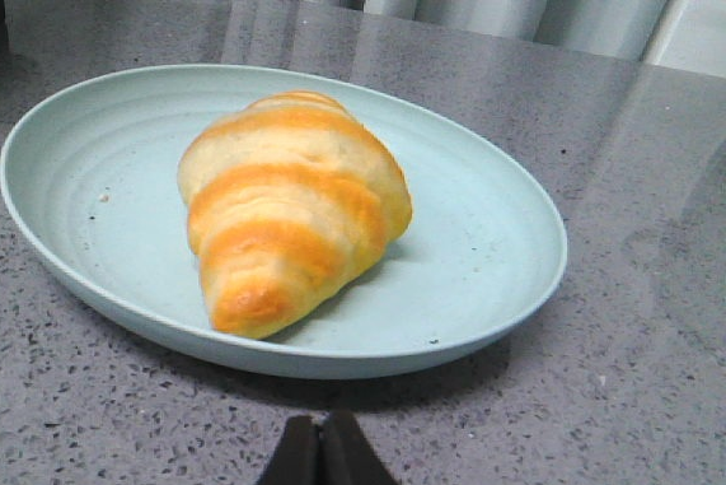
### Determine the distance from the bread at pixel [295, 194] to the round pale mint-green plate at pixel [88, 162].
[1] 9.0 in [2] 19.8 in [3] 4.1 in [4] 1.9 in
[3] 4.1 in

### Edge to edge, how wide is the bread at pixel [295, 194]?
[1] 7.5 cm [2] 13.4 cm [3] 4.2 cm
[1] 7.5 cm

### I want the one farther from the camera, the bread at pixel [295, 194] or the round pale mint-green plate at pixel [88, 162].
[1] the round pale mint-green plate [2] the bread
[1] the round pale mint-green plate

